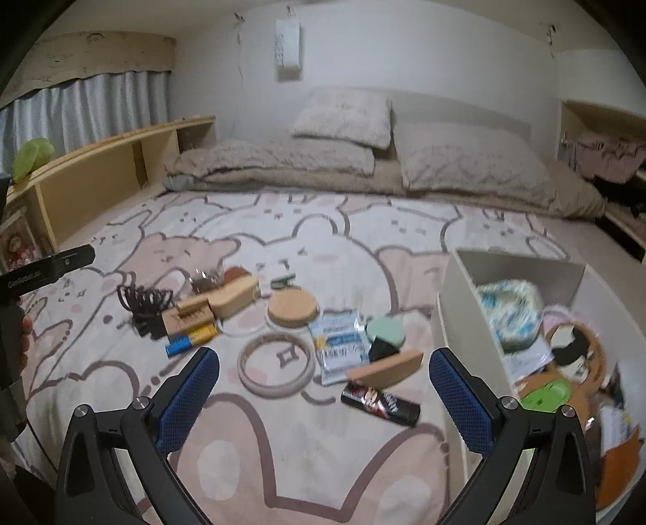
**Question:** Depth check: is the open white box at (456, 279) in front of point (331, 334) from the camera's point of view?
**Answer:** yes

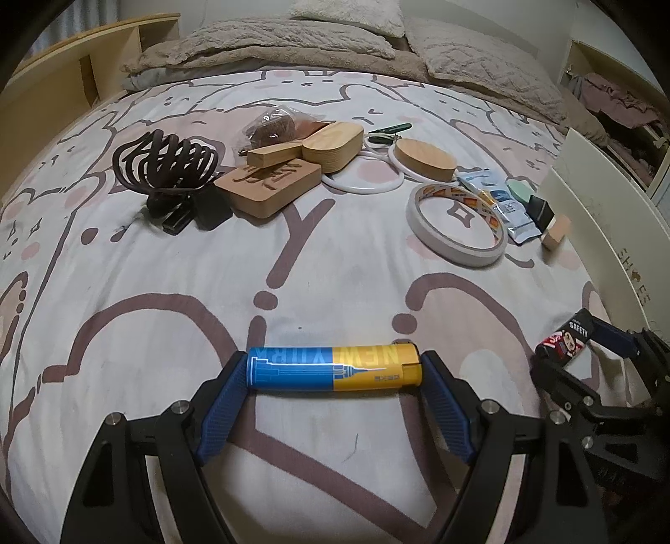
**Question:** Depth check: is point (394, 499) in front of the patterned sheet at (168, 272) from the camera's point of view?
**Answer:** yes

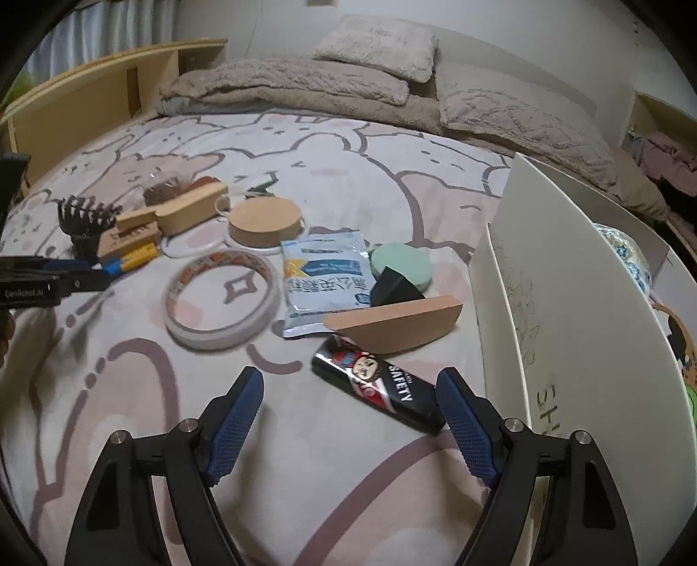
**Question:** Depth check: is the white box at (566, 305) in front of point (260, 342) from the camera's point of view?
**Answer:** yes

